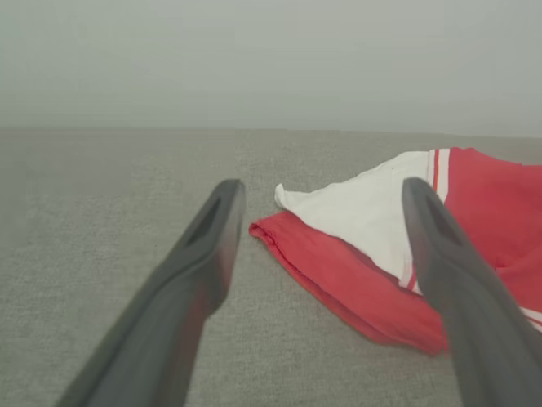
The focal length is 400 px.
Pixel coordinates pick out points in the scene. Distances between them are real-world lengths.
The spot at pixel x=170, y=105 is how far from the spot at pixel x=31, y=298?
Approx. 38.8 cm.
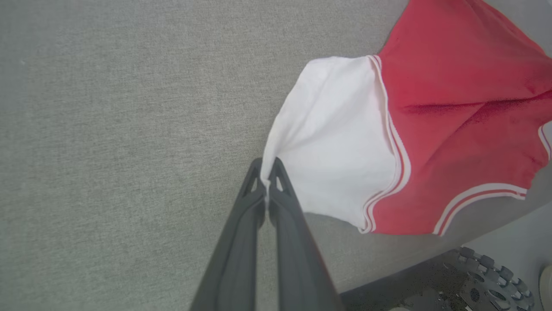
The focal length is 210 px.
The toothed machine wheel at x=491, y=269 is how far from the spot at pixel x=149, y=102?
Approx. 68.1 cm.
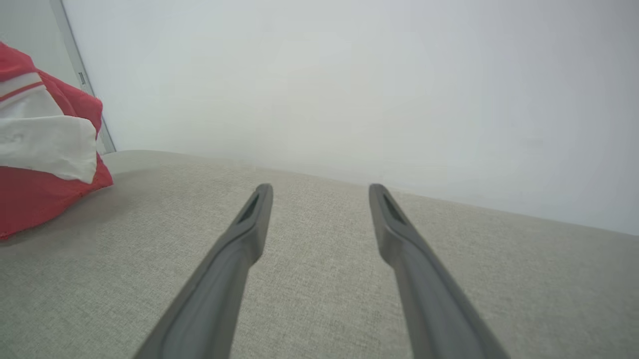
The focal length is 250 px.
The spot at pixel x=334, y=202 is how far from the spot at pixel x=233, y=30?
Approx. 46.6 cm.
